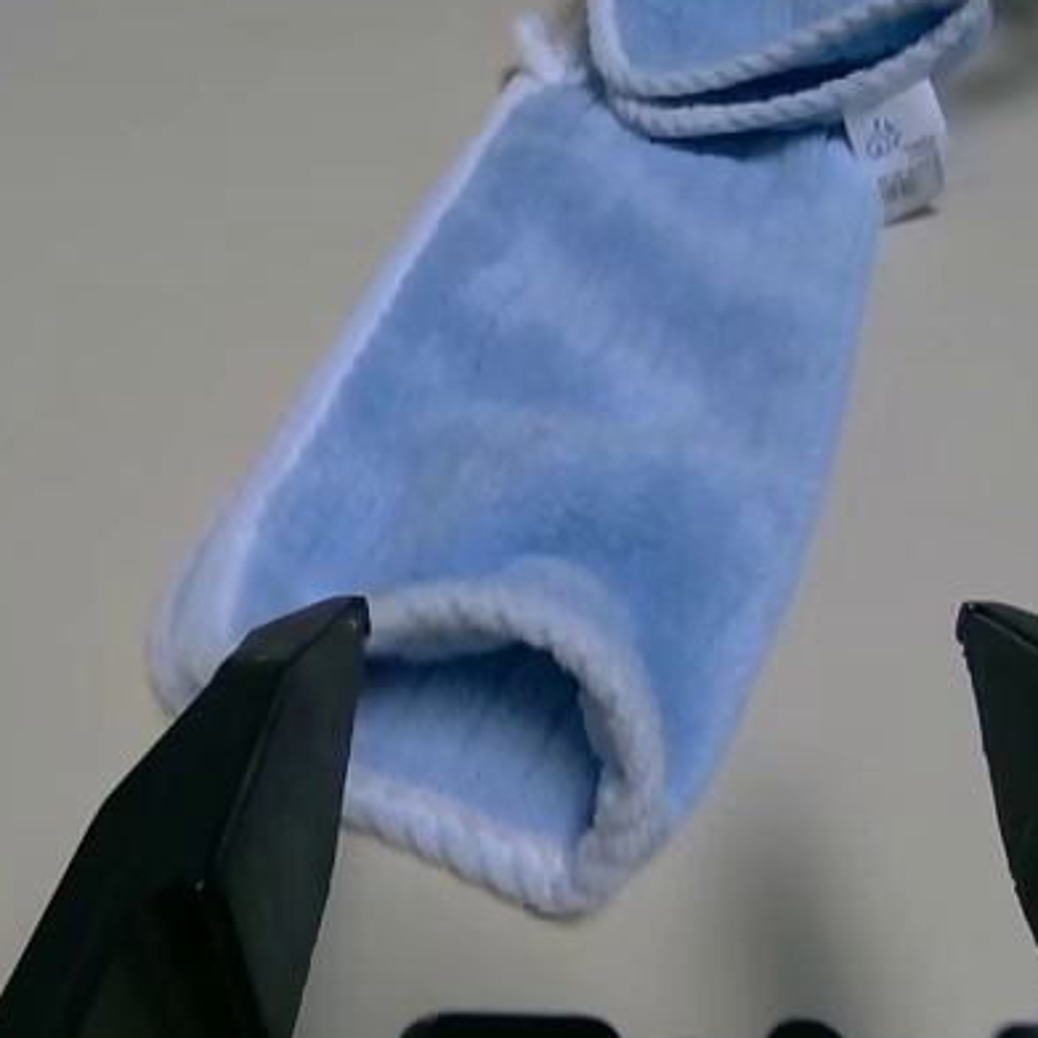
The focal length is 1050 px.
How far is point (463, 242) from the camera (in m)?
0.202
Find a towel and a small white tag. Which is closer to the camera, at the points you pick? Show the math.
Towel: at (540, 391), depth ≈ 18.7 cm
Small white tag: at (898, 139), depth ≈ 22.1 cm
Depths: 18.7 < 22.1
Answer: towel
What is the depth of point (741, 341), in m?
0.198
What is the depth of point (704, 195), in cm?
21.8
